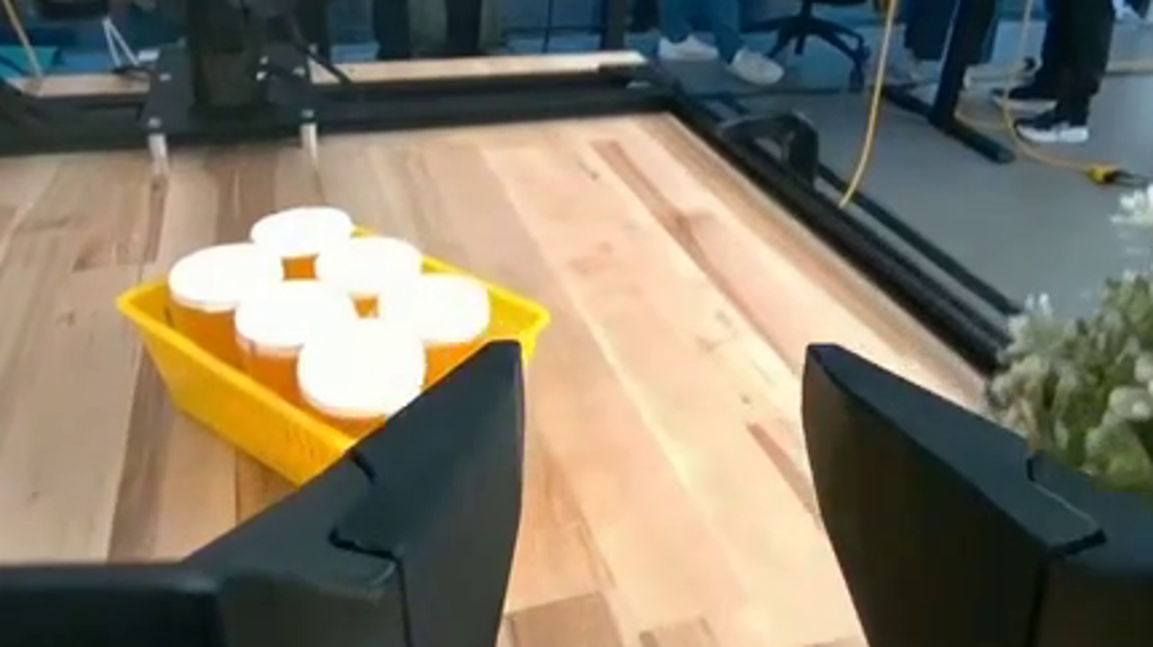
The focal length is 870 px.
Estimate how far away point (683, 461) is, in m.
0.383
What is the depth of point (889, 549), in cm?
8.2
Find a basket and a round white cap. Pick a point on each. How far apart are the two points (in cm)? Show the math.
Basket: at (271, 429), depth ~ 33.3 cm
Round white cap: at (437, 303), depth ~ 35.7 cm
Difference across the image ~ 7.5 cm
Depth difference = 35.7 - 33.3 = 2.4 cm
Distance = sqrt(difference across the image**2 + depth difference**2) = sqrt(7.5**2 + 2.4**2) = 7.9 cm
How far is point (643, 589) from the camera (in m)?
0.320
